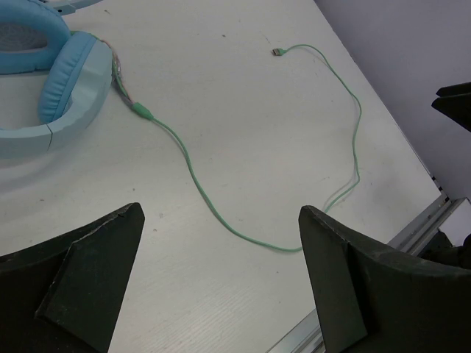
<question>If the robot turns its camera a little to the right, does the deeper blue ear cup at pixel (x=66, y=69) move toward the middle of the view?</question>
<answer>no</answer>
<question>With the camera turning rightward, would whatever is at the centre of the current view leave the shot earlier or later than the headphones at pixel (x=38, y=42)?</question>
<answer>later</answer>
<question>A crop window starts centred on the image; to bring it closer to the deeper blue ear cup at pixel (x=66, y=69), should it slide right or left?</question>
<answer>left</answer>
